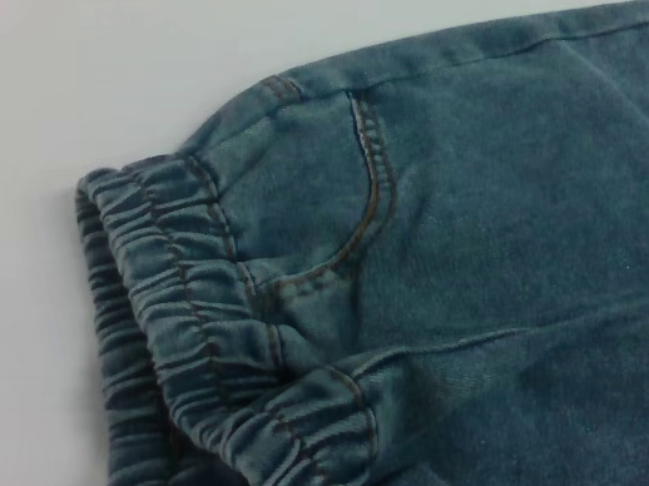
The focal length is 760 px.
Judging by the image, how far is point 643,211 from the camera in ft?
1.078

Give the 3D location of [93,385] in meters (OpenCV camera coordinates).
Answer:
(-0.078, 0.048, 0.255)

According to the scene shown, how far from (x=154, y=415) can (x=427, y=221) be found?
0.431 ft

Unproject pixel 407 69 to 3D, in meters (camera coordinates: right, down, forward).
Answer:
(0.038, -0.078, 0.349)

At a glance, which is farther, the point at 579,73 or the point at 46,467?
the point at 579,73

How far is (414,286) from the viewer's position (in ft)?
0.955

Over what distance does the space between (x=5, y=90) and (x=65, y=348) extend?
0.118m

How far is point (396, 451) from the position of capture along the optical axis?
0.839 ft

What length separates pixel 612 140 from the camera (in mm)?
347

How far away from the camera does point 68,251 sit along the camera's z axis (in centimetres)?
27.9

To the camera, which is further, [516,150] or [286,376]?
[516,150]

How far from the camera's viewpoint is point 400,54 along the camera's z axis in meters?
0.352

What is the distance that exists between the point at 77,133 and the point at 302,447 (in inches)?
6.24

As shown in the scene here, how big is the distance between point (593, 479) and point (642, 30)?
23.4 cm

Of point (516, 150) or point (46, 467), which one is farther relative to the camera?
point (516, 150)

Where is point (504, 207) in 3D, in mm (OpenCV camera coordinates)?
(74, -15, 318)

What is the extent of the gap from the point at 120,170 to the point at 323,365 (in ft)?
0.347

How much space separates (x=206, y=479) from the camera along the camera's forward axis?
0.240m

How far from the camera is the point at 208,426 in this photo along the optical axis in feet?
0.773

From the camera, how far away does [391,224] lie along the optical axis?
304 mm

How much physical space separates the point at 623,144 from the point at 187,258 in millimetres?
204
